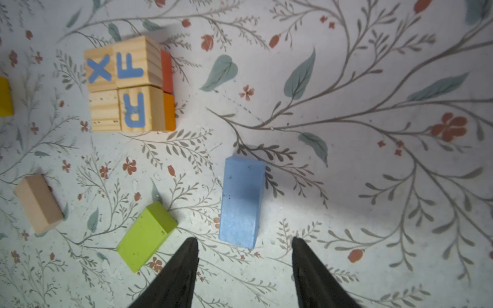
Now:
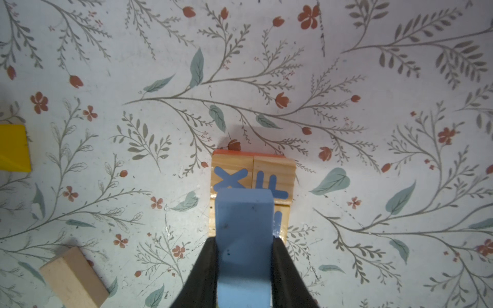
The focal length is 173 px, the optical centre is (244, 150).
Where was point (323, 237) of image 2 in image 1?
[222, 140]
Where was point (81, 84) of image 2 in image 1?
[31, 35]
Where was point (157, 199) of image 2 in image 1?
[84, 122]
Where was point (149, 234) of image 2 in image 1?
[82, 157]
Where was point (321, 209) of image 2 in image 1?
[214, 107]
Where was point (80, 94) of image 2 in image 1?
[32, 44]
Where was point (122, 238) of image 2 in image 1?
[67, 163]
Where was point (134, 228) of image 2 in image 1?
[73, 152]
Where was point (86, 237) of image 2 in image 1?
[46, 165]
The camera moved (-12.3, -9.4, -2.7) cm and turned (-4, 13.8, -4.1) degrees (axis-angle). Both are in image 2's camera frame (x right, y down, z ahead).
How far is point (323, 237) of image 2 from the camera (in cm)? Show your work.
In image 1: (222, 140)
Lens distortion: small, but non-square pixels can throw off triangulation
Depth ~ 15.8 cm
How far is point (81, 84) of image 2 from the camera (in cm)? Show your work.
In image 1: (31, 35)
Lens distortion: small, but non-square pixels can throw off triangulation
Depth ~ 14.6 cm
